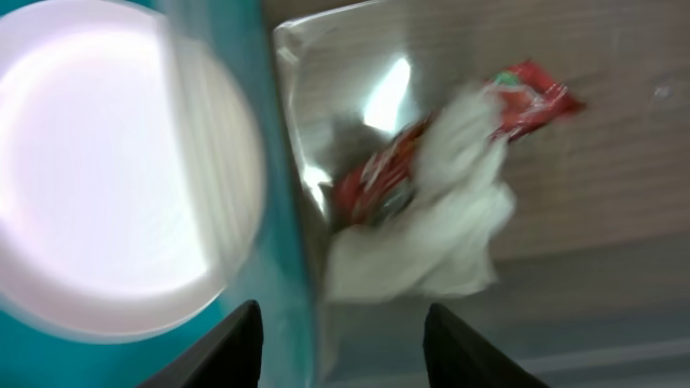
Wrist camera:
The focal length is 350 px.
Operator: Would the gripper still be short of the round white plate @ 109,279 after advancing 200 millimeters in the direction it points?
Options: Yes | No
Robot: No
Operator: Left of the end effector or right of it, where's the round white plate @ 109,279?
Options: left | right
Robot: left
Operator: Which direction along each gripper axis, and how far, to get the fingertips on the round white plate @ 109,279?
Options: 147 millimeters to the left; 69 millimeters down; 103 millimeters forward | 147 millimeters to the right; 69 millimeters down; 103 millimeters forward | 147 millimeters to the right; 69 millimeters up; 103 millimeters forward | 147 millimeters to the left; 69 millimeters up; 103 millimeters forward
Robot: 147 millimeters to the left; 69 millimeters down; 103 millimeters forward
